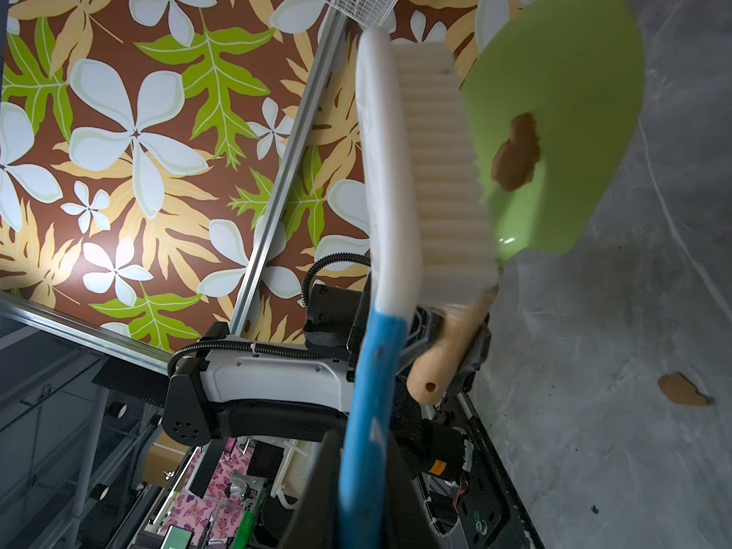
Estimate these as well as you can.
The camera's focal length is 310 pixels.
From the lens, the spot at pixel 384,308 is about 7.2 cm away.
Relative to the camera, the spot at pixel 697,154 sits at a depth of 29.0 cm.
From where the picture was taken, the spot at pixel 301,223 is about 63.4 cm away.
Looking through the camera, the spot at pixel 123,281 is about 64.8 cm away.
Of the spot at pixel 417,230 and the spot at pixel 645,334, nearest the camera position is the spot at pixel 417,230.
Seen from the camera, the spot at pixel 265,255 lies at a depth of 61.4 cm.
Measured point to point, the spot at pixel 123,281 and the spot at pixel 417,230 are 78.8 cm apart.
